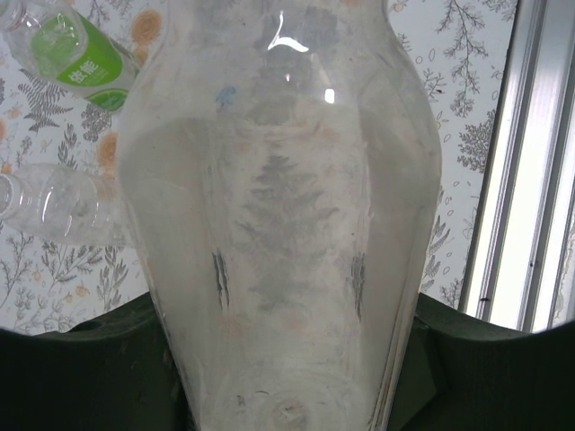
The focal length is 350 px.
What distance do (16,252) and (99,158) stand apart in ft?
0.528

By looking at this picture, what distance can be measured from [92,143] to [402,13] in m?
0.358

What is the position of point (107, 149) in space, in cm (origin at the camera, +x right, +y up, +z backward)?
(-20.2, 7.6, -40.0)

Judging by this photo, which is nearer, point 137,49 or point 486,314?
point 486,314

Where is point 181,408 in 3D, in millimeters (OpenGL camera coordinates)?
(-26, -49, -90)

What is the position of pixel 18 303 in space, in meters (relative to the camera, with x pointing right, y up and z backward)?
(-0.318, -0.104, -0.417)

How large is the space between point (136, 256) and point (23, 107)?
0.851 feet

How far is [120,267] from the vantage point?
1.248 ft

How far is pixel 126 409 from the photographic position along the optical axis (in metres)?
0.065

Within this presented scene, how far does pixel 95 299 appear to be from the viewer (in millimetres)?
386

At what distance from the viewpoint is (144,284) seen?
0.370 m

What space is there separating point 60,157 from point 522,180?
0.482 meters

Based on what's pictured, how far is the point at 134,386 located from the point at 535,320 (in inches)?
12.02

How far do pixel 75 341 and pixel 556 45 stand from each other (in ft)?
1.232

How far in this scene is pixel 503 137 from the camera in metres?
0.287

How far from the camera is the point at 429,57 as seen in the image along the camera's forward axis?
0.309m

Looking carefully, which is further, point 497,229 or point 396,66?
point 396,66

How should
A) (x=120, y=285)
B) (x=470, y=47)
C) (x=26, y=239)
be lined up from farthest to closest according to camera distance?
(x=26, y=239), (x=120, y=285), (x=470, y=47)

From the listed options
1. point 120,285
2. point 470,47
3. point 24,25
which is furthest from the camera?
point 120,285

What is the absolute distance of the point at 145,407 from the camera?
73mm

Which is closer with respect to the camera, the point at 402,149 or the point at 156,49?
the point at 402,149

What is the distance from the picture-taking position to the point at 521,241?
277mm

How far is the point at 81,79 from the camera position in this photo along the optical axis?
0.314 meters
